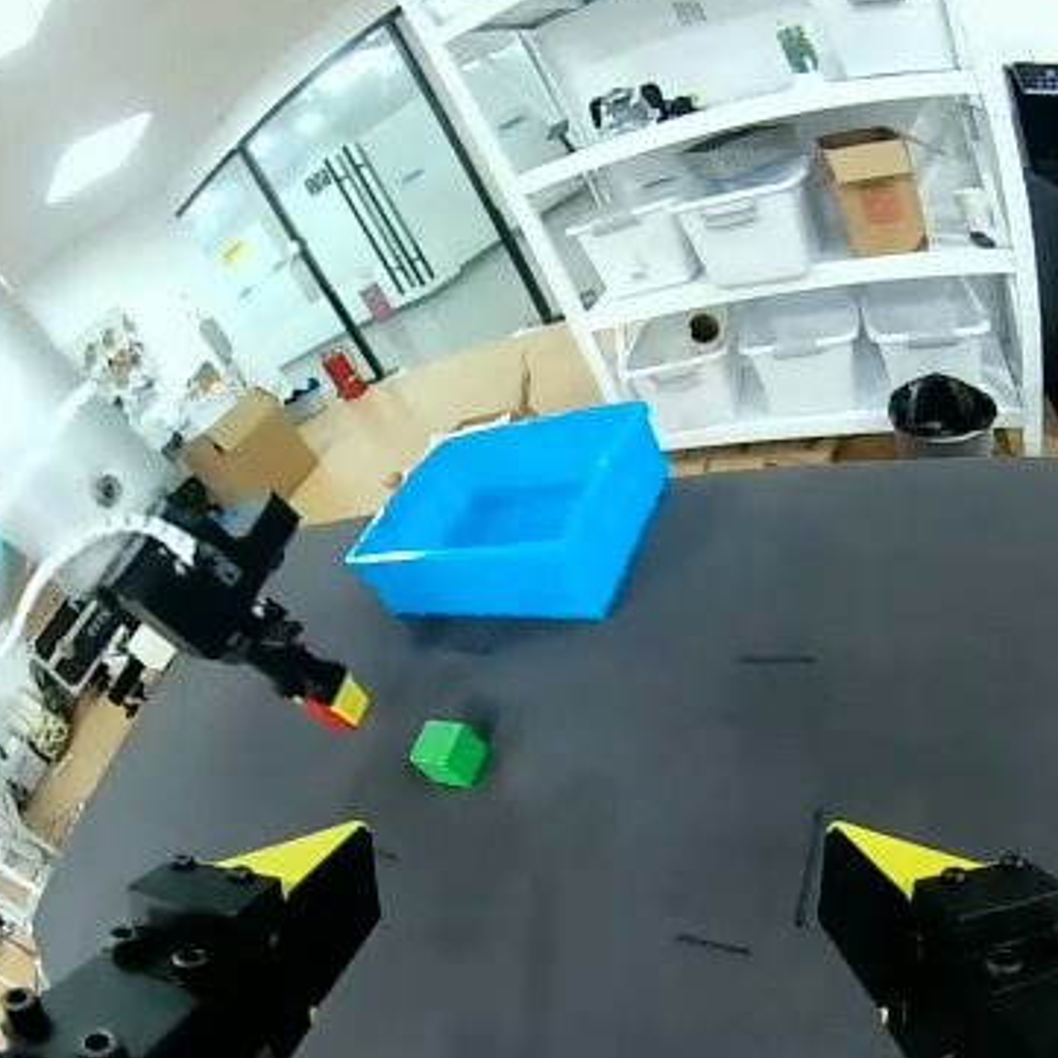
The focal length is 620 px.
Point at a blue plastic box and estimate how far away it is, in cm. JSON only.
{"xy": [520, 520], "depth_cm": 54.6}
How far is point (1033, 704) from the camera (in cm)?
25.5
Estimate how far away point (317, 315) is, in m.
3.611
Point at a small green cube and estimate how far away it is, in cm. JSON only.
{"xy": [446, 751], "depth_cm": 35.1}
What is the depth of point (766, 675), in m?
0.337
